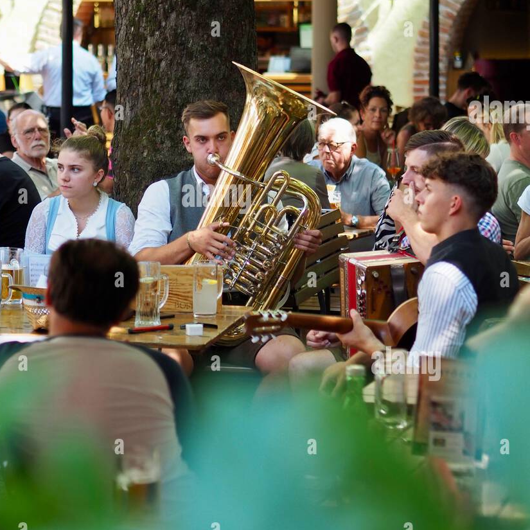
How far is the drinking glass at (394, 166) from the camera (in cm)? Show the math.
Opposite edges: (393, 147), (393, 184)
True span ~ 23.6 cm
Span in the image = 184 - 147 = 37 px
Focal length ~ 1210 px
Distance = focal length * true span / span in the image = 1210 * 23.6 / 37 = 771.8 cm
